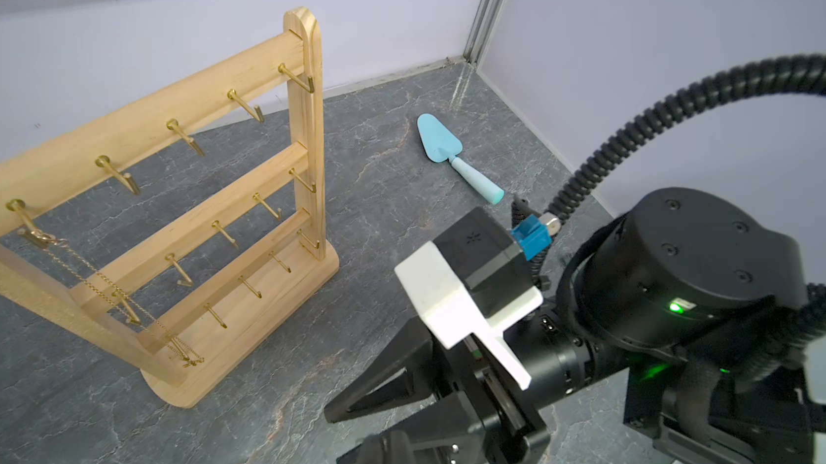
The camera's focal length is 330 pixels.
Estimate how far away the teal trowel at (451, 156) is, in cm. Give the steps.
Real size: about 19.3 cm
Edge pixels: (417, 123), (499, 201)
Size in the image = sqrt((499 - 417)^2 + (201 - 123)^2) = 113 px
Depth = focal length * real size / size in the image = 330 * 19.3 / 113 = 56.4 cm
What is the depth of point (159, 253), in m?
0.243
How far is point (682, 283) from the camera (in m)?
0.128
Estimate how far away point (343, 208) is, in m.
0.505
